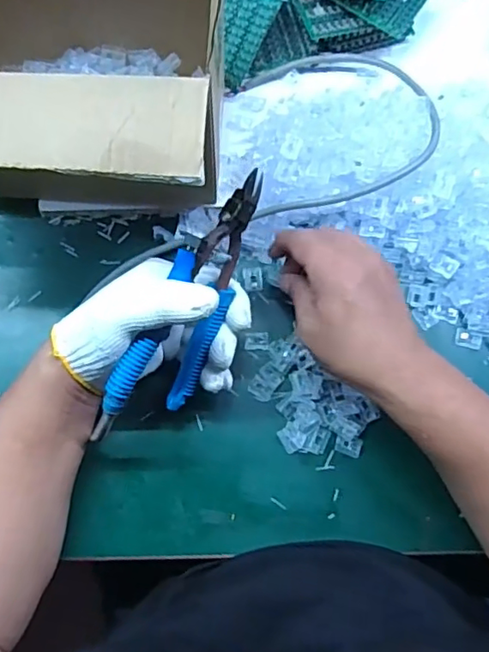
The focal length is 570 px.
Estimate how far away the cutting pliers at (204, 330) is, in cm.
41.0
